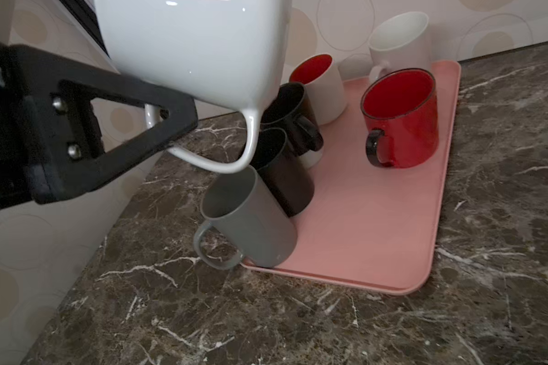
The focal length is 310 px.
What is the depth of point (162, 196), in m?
0.67
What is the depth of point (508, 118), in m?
0.39
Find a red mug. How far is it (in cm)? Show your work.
Position in the image: (407, 120)
Edges: (365, 121), (437, 116)
Apparent size = √((437 − 365)² + (121 − 116)²) = 72 px
True size ≈ 8.6 cm
Distance = focal length × true size / apparent size = 310 × 8.6 / 72 = 37.0 cm
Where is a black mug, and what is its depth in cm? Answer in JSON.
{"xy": [289, 116], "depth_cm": 42.3}
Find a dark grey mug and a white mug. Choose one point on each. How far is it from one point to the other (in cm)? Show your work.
Dark grey mug: at (241, 209), depth ≈ 33.8 cm
White mug: at (192, 14), depth ≈ 14.0 cm
Difference across the image ≈ 7.7 cm
Depth difference = 33.8 − 14.0 = 19.8 cm
Distance = √(difference across the image² + depth difference²) = √(7.7² + 19.8²) = 21.2 cm
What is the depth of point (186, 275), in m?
0.49
